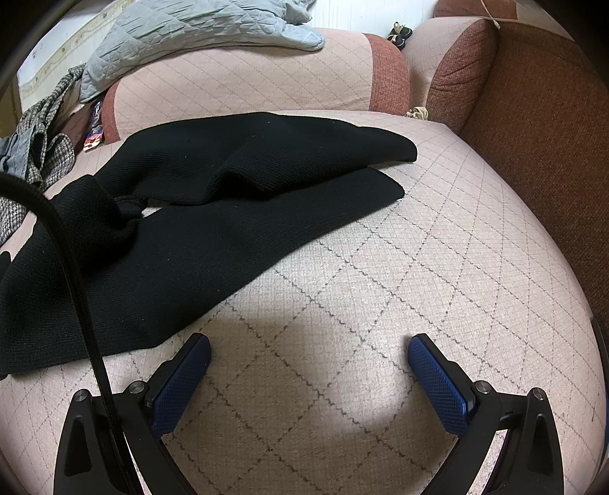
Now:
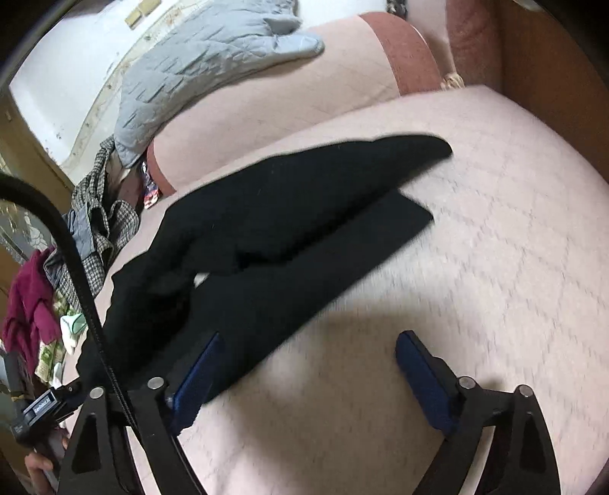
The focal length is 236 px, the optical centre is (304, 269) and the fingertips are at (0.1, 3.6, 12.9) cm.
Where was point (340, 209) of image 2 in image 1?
[327, 167]
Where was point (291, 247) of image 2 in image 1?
[279, 186]
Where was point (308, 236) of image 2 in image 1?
[294, 182]
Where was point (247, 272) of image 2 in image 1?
[218, 204]
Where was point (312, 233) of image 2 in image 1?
[298, 181]
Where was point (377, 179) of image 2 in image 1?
[361, 154]
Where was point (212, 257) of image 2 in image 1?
[179, 186]
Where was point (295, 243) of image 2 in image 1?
[284, 183]
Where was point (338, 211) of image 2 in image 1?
[325, 168]
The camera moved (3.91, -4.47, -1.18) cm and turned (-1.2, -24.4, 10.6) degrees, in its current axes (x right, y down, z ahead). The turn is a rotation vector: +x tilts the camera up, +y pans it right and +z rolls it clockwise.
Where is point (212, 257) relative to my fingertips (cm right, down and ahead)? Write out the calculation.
In image 1: (179, 186)
Lens distortion: too large to triangulate
Depth by eye: about 19.5 cm
Right of the camera: about -8.1 cm
Down from the camera: about -1.0 cm
Offset = (right, down, depth) - fingertips = (-8.1, -1.0, 19.5) - (0.1, 3.6, 12.9) = (-8.2, -4.6, 6.6) cm
Would closing now pinch that exact spot? no
